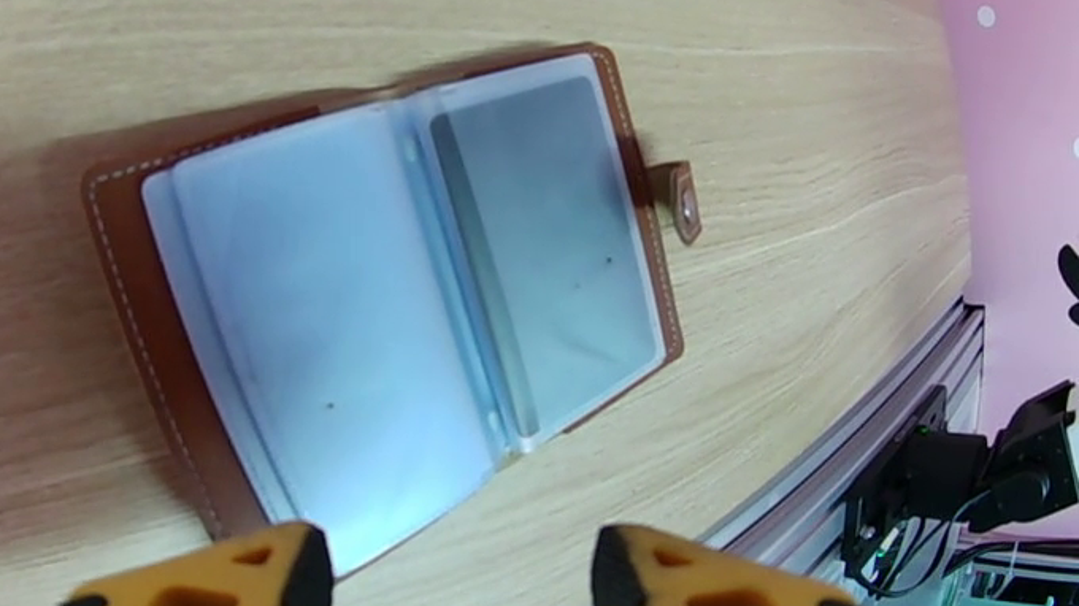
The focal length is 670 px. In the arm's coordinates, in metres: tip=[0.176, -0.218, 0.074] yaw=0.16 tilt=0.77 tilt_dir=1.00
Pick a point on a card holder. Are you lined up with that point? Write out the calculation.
Card holder: at (375, 289)
Going straight down, the gripper lands at: (323, 463)
Error right in the picture ≈ 0.013 m
Error up in the picture ≈ 0.037 m
Picture right, in the arm's axes = (cos(yaw), sin(yaw)) = (cos(0.16), sin(0.16)) = (0.987, 0.159)
Picture up, in the arm's axes = (-sin(yaw), cos(yaw)) = (-0.159, 0.987)
Move = error right · picture right + error up · picture up = 0.013 · (0.987, 0.159) + 0.037 · (-0.159, 0.987) = (0.007, 0.039) m
Goal = tip + move = (0.176, -0.218) + (0.007, 0.039) = (0.183, -0.179) m
Distance to move = √(0.007² + 0.039²) = 0.040 m
Lined up (within 0.02 m)? 0.040 ≥ 0.02, so no
